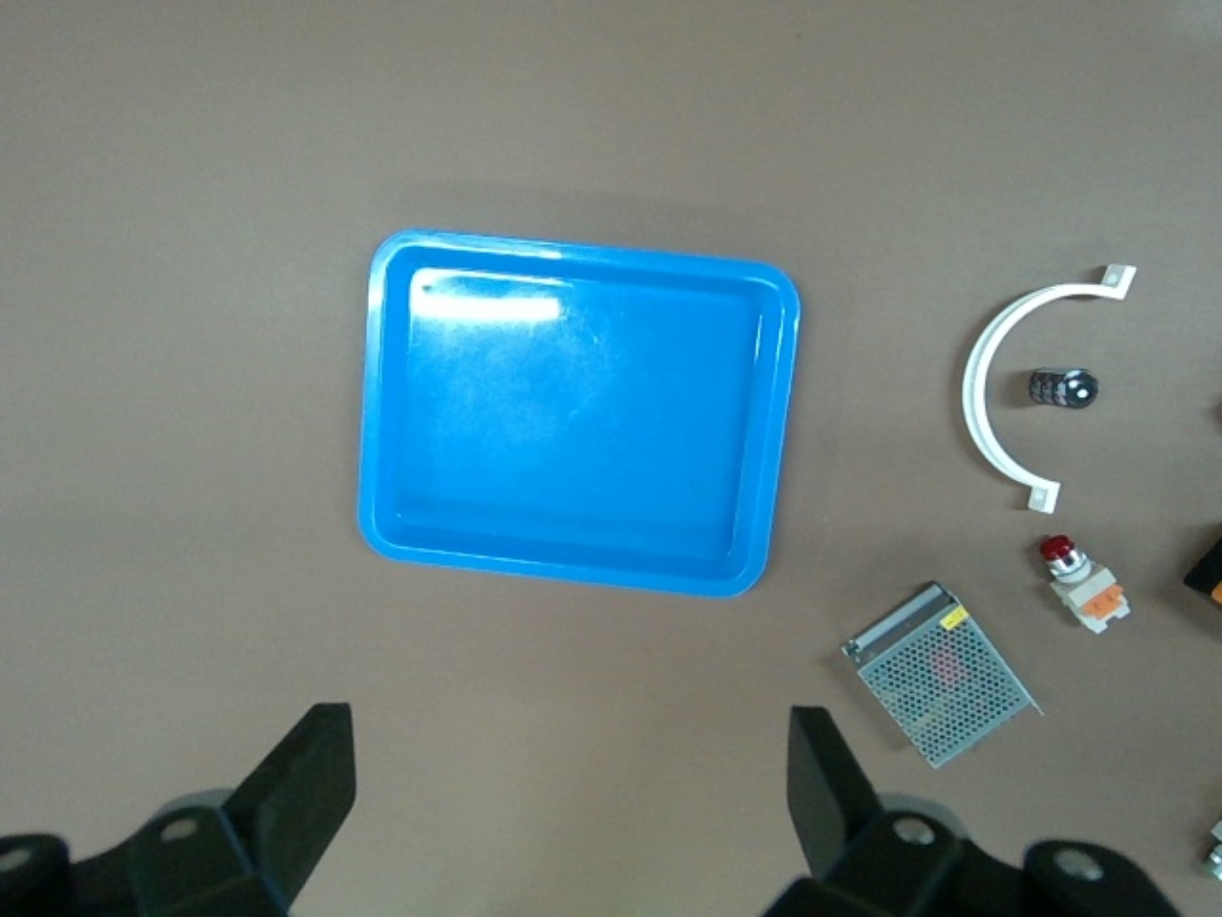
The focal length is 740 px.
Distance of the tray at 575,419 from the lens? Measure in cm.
Approximately 61.2 cm.

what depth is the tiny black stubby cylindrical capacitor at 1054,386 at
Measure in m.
0.553 m or so.

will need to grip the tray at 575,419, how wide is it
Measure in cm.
Approximately 33.4 cm.

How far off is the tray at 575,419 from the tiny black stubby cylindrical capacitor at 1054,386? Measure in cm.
My estimate is 36.9 cm.

